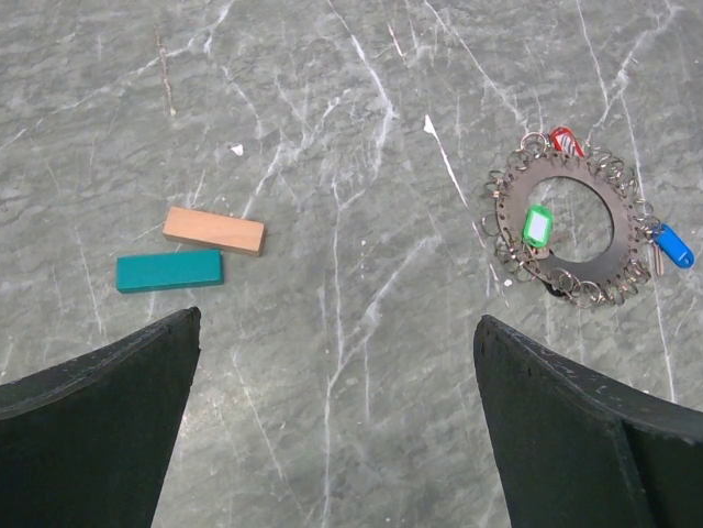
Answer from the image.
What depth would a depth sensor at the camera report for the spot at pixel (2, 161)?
Close to 38 cm.
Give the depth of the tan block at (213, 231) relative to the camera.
Somewhere near 37 cm.
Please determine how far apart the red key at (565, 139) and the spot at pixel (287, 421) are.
Close to 36 cm.
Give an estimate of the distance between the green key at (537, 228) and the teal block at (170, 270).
I get 31 cm.
